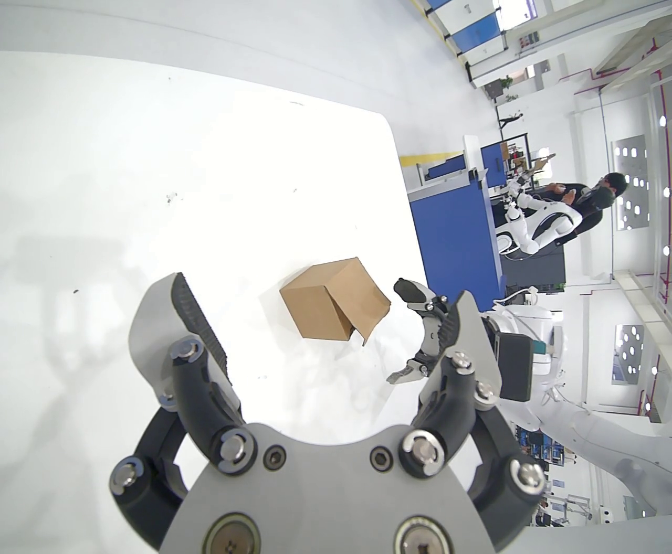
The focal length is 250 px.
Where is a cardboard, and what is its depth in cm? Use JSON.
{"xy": [334, 299], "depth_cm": 28.8}
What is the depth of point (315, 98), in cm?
42.3
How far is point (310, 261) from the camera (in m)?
0.384
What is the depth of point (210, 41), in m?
1.022
